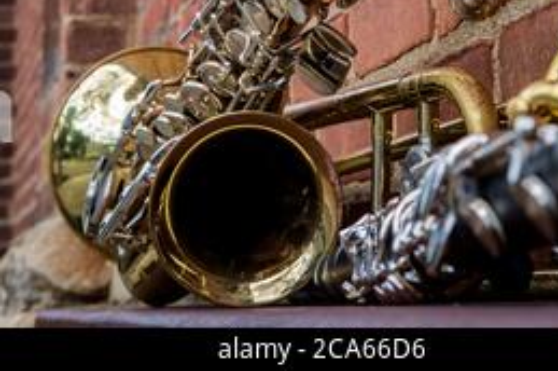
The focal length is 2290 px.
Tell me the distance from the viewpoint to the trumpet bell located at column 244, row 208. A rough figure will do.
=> 137 centimeters
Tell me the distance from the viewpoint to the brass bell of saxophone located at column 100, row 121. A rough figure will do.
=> 178 centimeters
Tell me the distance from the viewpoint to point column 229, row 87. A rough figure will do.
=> 150 centimeters
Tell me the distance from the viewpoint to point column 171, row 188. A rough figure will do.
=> 135 centimeters
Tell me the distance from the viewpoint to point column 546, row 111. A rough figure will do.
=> 103 centimeters
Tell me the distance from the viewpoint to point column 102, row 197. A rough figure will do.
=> 153 centimeters
